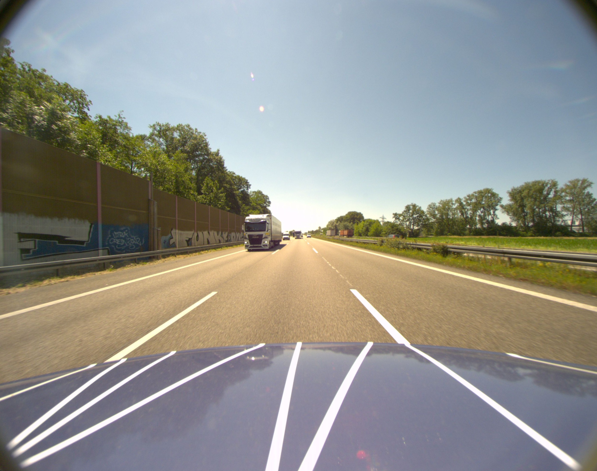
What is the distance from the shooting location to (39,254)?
9229mm

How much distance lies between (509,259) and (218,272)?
11795 millimetres

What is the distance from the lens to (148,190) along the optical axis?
51.9 feet

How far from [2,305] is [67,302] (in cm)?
163

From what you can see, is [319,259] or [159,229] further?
[159,229]

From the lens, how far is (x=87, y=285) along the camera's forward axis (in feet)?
25.6

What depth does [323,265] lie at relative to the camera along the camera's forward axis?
10.9 metres

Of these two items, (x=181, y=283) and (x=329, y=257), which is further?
(x=329, y=257)

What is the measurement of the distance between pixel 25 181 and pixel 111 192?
399 centimetres

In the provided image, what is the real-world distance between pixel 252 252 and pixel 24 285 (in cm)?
1406

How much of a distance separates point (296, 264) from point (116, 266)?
35.6ft

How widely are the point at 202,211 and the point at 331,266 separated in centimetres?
2318

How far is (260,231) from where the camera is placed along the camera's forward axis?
21607 mm

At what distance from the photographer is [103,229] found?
482 inches

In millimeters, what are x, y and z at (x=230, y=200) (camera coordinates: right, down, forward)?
(-21392, -11484, 65076)

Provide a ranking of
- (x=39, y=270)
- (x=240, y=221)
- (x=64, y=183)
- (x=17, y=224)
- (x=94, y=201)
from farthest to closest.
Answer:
(x=240, y=221), (x=94, y=201), (x=64, y=183), (x=17, y=224), (x=39, y=270)

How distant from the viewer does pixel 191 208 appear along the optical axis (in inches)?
982

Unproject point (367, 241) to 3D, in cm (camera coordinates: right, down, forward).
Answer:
(795, 42, 2450)

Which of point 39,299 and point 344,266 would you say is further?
point 344,266

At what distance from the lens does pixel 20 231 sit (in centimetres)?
860

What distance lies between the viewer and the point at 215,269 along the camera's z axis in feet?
35.2

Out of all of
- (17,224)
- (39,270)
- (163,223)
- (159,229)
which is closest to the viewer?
(39,270)

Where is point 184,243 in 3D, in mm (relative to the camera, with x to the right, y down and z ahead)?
(-12857, 663, 23312)
